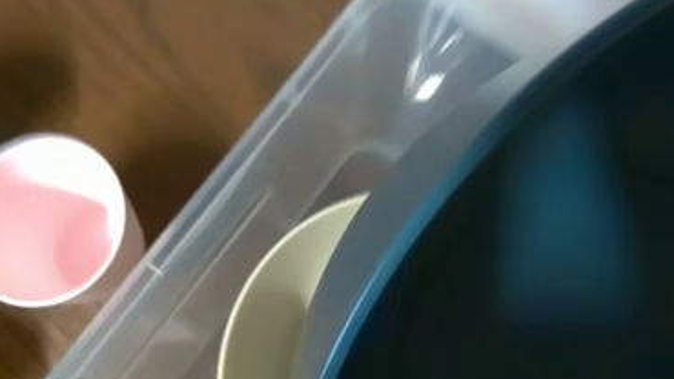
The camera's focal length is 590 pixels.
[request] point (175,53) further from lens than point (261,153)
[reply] Yes
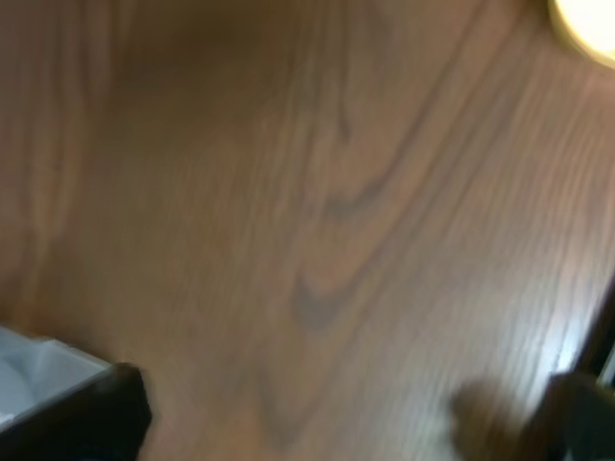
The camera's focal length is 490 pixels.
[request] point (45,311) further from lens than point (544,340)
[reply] Yes
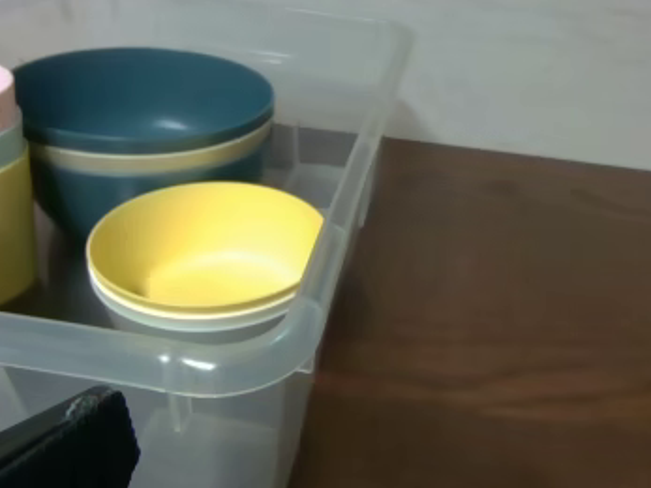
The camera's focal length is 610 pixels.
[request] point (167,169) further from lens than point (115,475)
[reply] Yes
